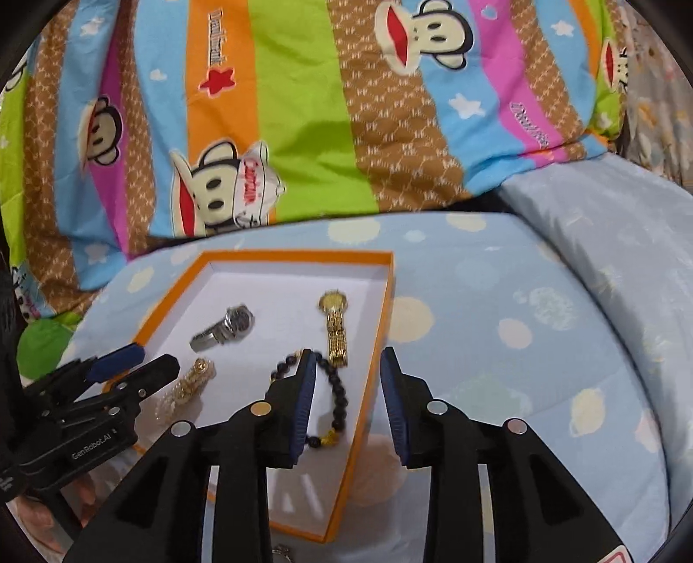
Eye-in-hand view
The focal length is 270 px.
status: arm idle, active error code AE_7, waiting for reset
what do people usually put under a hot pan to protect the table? A trivet
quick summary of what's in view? A black gripper is over an orange-edged white tray holding watches and bracelets, on a pale blue dotted cloth with a colorful striped monkey-print fabric behind.
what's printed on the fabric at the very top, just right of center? It's a cartoon monkey face with a big red mouth.
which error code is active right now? AE_7
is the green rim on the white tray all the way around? The tray's rim is orange, not green.
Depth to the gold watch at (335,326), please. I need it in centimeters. about 19.9 cm
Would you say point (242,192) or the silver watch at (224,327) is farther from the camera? point (242,192)
